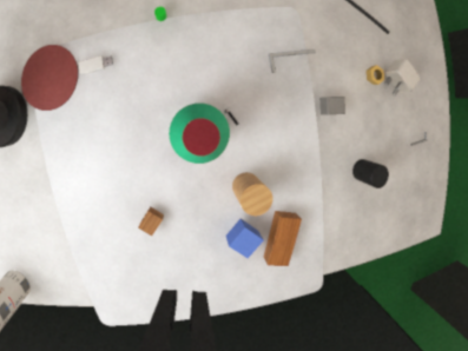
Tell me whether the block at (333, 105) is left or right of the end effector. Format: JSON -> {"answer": "right"}
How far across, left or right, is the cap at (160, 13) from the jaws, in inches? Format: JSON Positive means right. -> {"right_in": -2.0}
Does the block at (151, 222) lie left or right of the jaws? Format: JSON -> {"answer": "left"}
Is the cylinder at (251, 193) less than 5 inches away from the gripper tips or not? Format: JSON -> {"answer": false}
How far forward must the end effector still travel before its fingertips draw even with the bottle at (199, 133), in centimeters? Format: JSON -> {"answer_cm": 11.4}
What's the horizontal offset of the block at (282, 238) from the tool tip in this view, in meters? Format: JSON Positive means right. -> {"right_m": 0.109}
